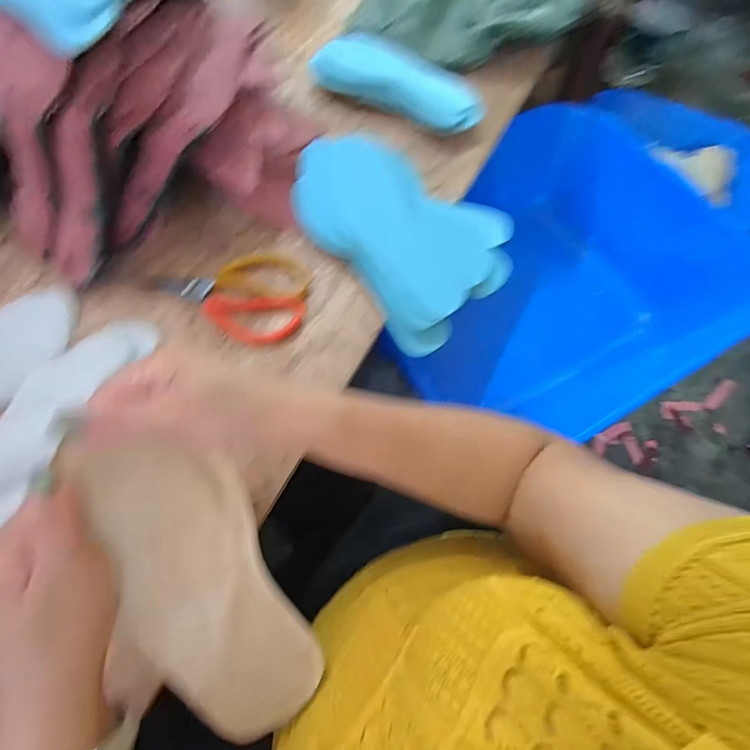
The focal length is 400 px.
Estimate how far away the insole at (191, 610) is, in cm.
25.3
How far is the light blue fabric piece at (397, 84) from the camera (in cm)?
55.6
